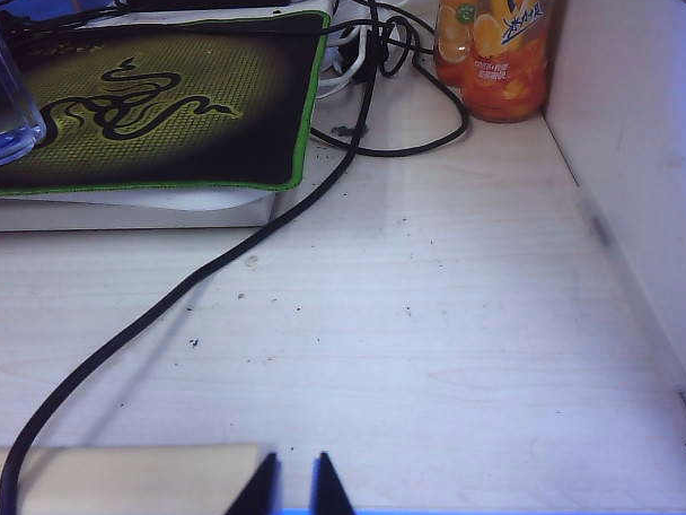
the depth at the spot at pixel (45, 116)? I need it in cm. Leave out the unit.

33.1

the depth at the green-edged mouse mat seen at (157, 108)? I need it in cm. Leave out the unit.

32.7

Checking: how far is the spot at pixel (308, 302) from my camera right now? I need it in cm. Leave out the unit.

28.4

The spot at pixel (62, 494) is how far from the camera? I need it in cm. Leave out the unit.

20.9

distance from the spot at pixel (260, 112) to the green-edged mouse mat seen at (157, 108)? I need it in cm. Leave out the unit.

6.9

